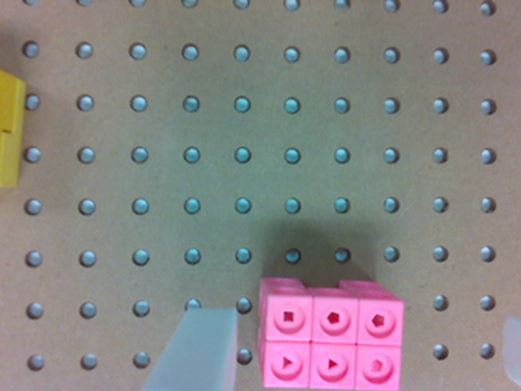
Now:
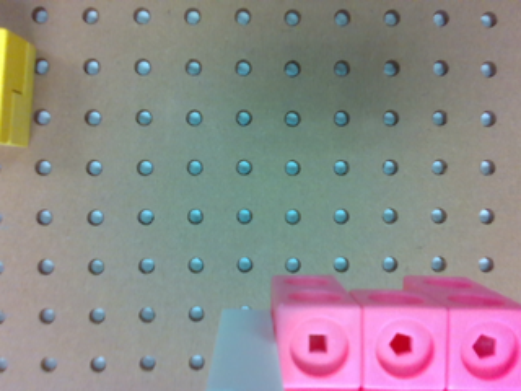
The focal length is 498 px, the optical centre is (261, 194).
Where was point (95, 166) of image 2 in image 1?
[87, 206]
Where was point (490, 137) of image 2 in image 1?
[491, 174]
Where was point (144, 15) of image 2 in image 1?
[139, 50]
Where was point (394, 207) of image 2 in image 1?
[396, 245]
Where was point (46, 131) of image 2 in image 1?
[36, 169]
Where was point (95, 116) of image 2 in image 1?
[88, 153]
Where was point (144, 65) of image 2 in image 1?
[139, 101]
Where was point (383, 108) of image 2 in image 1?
[384, 145]
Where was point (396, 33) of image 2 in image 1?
[396, 70]
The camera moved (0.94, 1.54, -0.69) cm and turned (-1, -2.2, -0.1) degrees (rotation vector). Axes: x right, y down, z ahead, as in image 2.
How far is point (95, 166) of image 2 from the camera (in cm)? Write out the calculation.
Same point in image 1: (87, 206)
Lens distortion: small
With the camera's turn undone = (87, 206) rotated by (1, 2.2, 0.1) degrees = (108, 197)
Disparity in y = 197 − 166 = 31 px
Pixels from centre = 197 − 194 = 3 px
Depth = (focal length × move down − pixels from centre × move ahead) ÷ disparity = (498 × 1.54 − 3 × (-0.69)) ÷ 31 = (766.92 − (-2.07)) ÷ 31 = 768.99 ÷ 31 = 24.8 cm
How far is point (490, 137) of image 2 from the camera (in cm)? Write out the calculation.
Same point in image 1: (491, 174)
Lens distortion: small
With the camera's turn undone = (491, 174) rotated by (1, 2.2, 0.1) degrees = (515, 165)
Disparity in y = 165 − 137 = 28 px
Pixels from centre = 165 − 194 = -29 px
Depth = (focal length × move down − pixels from centre × move ahead) ÷ disparity = (498 × 1.54 − (-29) × (-0.69)) ÷ 28 = (766.92 − 20.01) ÷ 28 = 746.91 ÷ 28 = 26.7 cm
